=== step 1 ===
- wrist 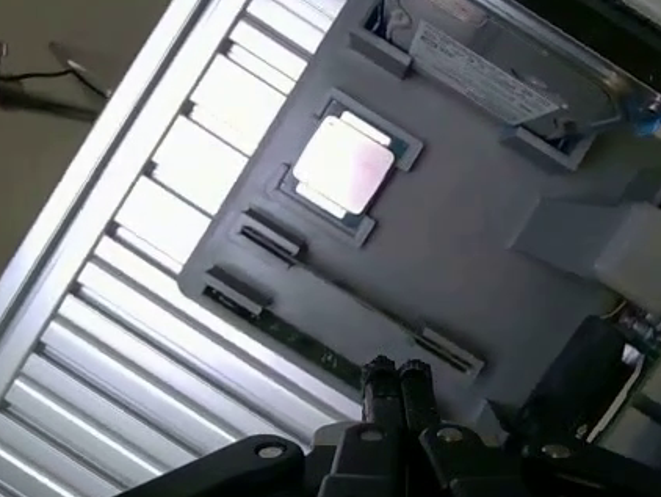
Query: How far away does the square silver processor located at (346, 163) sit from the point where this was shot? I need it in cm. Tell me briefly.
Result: Estimated at 31.4 cm.
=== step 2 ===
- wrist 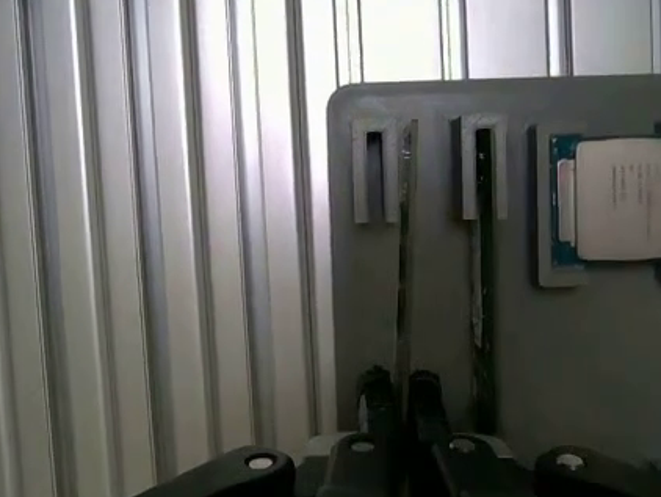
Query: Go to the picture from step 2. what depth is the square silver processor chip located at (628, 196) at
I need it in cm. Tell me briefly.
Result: Roughly 21.1 cm from the viewpoint.
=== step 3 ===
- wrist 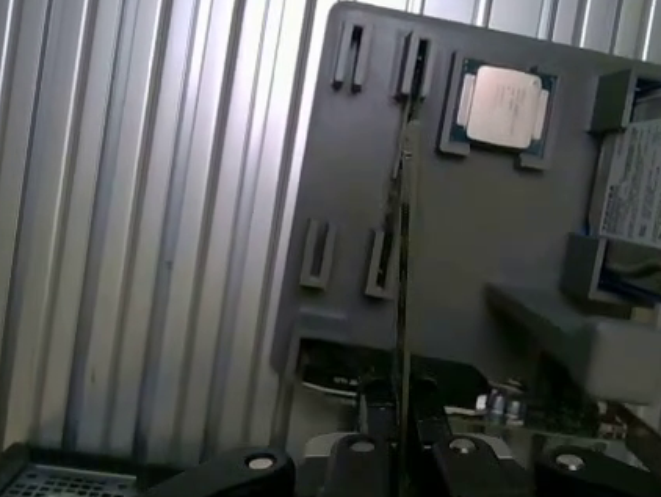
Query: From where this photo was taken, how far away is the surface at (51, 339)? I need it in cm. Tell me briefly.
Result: Its depth is about 35.4 cm.
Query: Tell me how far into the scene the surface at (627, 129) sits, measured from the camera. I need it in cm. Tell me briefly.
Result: About 32.2 cm.
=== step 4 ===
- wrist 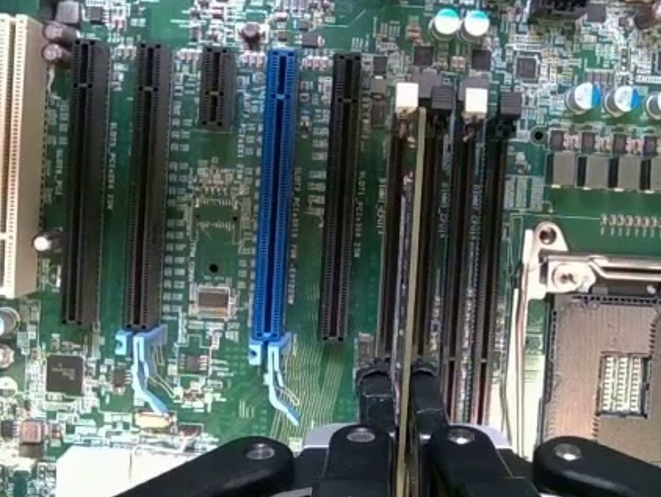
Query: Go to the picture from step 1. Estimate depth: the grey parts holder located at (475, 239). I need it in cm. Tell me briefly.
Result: Its depth is about 32.7 cm.
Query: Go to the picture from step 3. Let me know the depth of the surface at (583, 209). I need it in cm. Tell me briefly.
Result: About 36.0 cm.
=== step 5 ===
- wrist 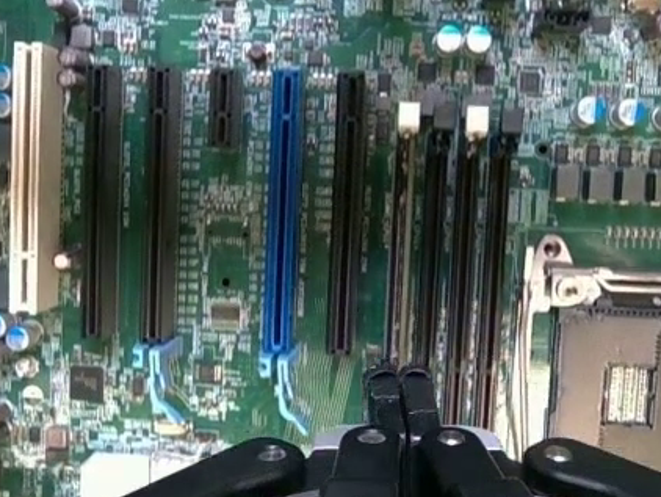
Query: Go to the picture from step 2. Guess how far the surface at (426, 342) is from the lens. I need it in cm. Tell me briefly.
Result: 23.1 cm from the camera.
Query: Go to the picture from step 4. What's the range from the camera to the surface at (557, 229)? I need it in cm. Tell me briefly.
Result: I'd say 19.6 cm.
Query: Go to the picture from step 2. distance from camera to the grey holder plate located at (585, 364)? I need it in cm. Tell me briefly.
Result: About 23.0 cm.
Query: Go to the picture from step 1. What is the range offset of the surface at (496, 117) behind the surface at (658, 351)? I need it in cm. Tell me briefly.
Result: 5.1 cm behind.
